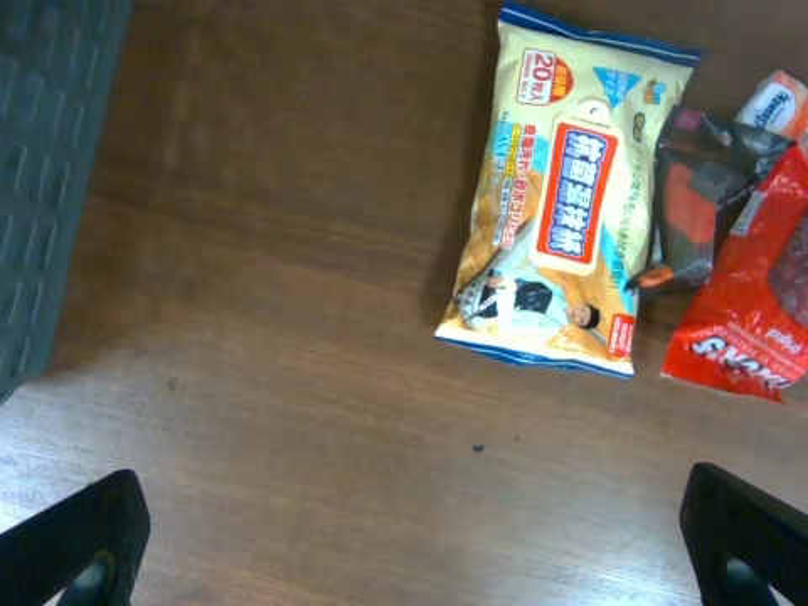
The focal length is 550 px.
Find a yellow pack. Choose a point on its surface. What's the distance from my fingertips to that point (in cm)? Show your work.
Where the fingertips would meet: at (414, 498), depth ~ 9.5 cm
Yellow pack: at (542, 310), depth ~ 34.9 cm
Forward = object depth - fingertip depth = 34.9 - 9.5 = 25.4 cm
Right of the fingertips ~ 7.9 cm
Down from the fingertips ~ -3.0 cm
Straight-line distance = sqrt(forward**2 + right**2 + down**2) = sqrt(25.4**2 + 7.9**2 + (-3.0)**2) = 26.8 cm
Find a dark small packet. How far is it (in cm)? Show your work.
Pixel: (717, 154)
Edges: (685, 287), (731, 121)
Apparent span = sqrt((731 - 685)**2 + (287 - 121)**2) = 172 px
True span ~ 11.6 cm
Distance = focal length * true span / apparent span = 550 * 11.6 / 172 = 37.1 cm
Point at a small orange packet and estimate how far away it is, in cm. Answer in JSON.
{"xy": [785, 110], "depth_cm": 35.6}
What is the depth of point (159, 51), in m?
0.38
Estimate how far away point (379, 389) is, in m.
0.38
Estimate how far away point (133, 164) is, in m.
0.38
